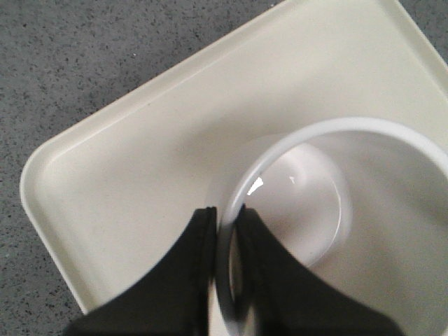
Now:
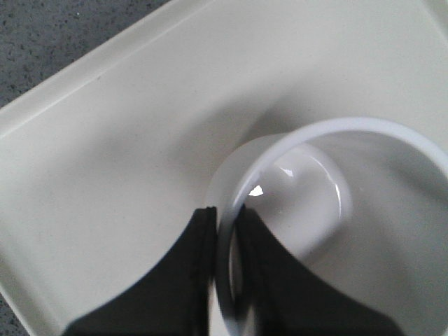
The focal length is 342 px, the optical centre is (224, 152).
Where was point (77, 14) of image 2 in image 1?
[133, 55]
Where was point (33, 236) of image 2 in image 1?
[89, 229]
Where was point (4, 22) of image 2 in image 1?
[77, 60]
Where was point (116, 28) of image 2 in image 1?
[163, 66]
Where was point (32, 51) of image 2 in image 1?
[97, 82]
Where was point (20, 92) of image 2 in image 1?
[86, 114]
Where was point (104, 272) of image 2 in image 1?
[145, 263]
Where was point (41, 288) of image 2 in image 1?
[93, 273]
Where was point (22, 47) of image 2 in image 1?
[89, 79]
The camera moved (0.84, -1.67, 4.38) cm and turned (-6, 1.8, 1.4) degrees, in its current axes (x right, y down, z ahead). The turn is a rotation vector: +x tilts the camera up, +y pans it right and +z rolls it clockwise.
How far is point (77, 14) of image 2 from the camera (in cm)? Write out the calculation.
Same point in image 1: (133, 55)
Lens distortion: small
Corrected for the turn = (133, 55) rotated by (6, -1.8, -1.4) degrees = (115, 16)
Shift in x = 115 − 77 = 38 px
Pixels from centre = 115 − 224 = -109 px
Depth = (focal length × move right − pixels from centre × move ahead) ÷ shift = (342 × 0.84 − (-109) × 4.38) ÷ 38 = (287.28 − (-477.42)) ÷ 38 = 764.7 ÷ 38 = 20.1 cm
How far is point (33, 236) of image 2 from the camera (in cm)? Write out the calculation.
Same point in image 1: (89, 229)
Lens distortion: small
Corrected for the turn = (89, 229) rotated by (6, -1.8, -1.4) degrees = (81, 196)
Shift in x = 81 − 33 = 48 px
Pixels from centre = 81 − 224 = -143 px
Depth = (focal length × move right − pixels from centre × move ahead) ÷ shift = (342 × 0.84 − (-143) × 4.38) ÷ 48 = (287.28 − (-626.34)) ÷ 48 = 913.62 ÷ 48 = 19.0 cm
